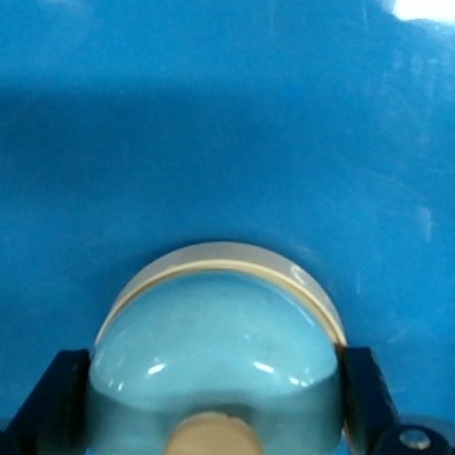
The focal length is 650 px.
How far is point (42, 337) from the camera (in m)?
0.177
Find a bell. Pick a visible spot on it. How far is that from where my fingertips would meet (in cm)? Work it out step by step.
Where the fingertips would meet: at (214, 375), depth ≈ 16.4 cm
Bell: at (219, 389), depth ≈ 12.4 cm
Ahead = object depth - fingertip depth = 12.4 - 16.4 = -4.0 cm
Right of the fingertips ≈ 0.3 cm
Down from the fingertips ≈ -1.2 cm
Distance = sqrt(ahead^2 + right^2 + down^2) = sqrt((-4.0)^2 + 0.3^2 + (-1.2)^2) = 4.2 cm
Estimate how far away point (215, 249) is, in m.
0.160
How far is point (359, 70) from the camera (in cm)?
16.0
